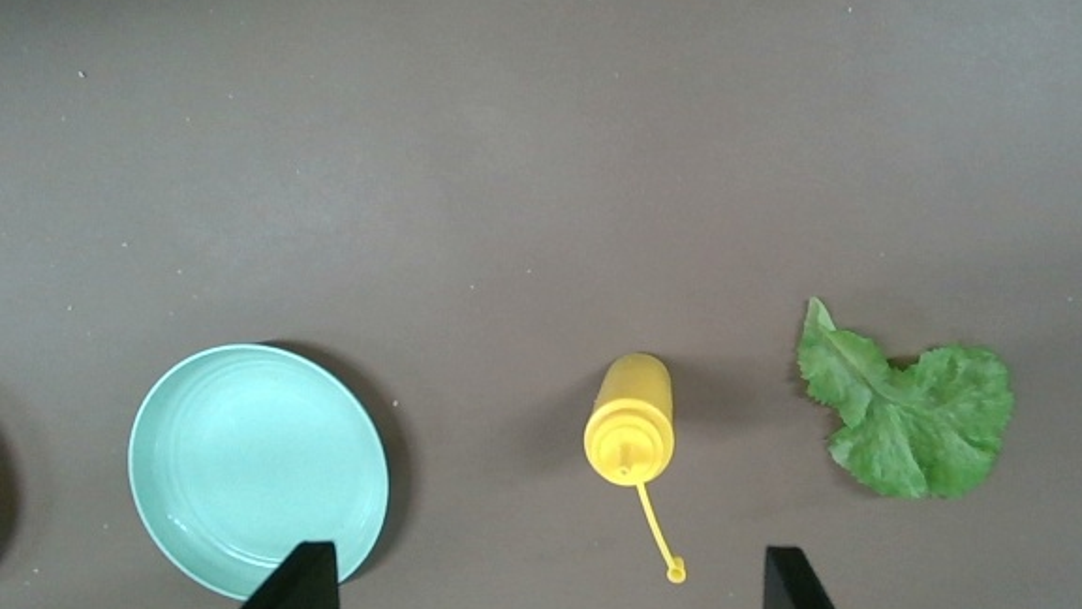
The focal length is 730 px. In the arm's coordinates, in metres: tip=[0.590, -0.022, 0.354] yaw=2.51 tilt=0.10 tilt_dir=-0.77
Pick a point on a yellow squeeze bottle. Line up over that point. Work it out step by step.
Yellow squeeze bottle: at (630, 418)
Going straight down, the gripper lands at: (634, 331)
Offset right in the picture ≈ 0.006 m
Offset up in the picture ≈ -0.024 m
Picture right, in the arm's axes = (cos(yaw), sin(yaw)) = (cos(2.51), sin(2.51)) = (-0.807, 0.590)
Picture up, in the arm's axes = (-sin(yaw), cos(yaw)) = (-0.590, -0.807)
Move = offset right · picture right + offset up · picture up = 0.006 · (-0.807, 0.590) + (-0.024) · (-0.590, -0.807) = (0.009, 0.023) m
New position = tip + move = (0.590, -0.022) + (0.009, 0.023) = (0.599, 0.001) m
Length of the move = √(0.009² + 0.023²) = 0.025 m
Lined up to begin with (within 0.02 m)? 0.025 ≥ 0.02, so no
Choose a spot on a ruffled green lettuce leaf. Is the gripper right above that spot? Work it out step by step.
Ruffled green lettuce leaf: at (911, 408)
Going straight down, the gripper lands at: (634, 331)
Offset right in the picture ≈ 0.192 m
Offset up in the picture ≈ -0.053 m
Picture right, in the arm's axes = (cos(yaw), sin(yaw)) = (cos(2.51), sin(2.51)) = (-0.807, 0.590)
Picture up, in the arm's axes = (-sin(yaw), cos(yaw)) = (-0.590, -0.807)
Move = offset right · picture right + offset up · picture up = 0.192 · (-0.807, 0.590) + (-0.053) · (-0.590, -0.807) = (-0.124, 0.156) m
New position = tip + move = (0.590, -0.022) + (-0.124, 0.156) = (0.466, 0.134) m
Length of the move = √((-0.124)² + 0.156²) = 0.199 m
Lined up (within 0.02 m)? 0.199 ≥ 0.02, so no
